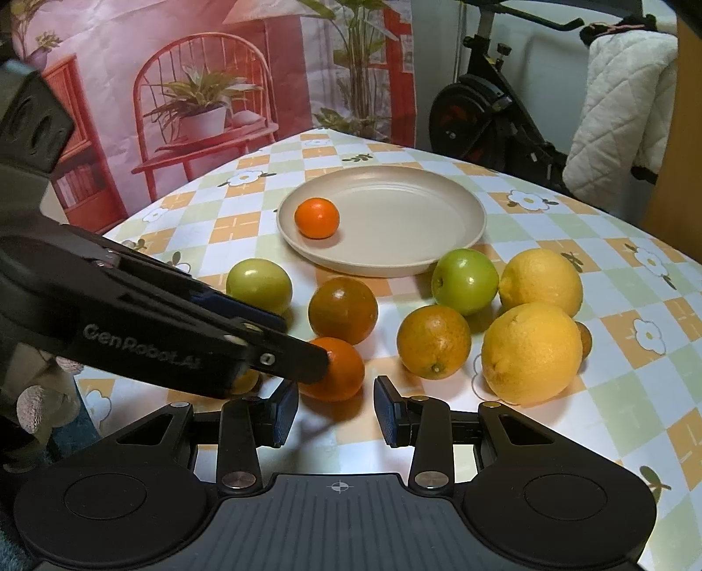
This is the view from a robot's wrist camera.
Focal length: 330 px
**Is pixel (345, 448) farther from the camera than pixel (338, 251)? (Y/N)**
N.

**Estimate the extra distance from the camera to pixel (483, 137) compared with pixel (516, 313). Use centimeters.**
87.4 centimetres.

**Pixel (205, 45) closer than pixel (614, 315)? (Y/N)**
N.

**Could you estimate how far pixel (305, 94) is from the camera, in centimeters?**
85.3 centimetres.

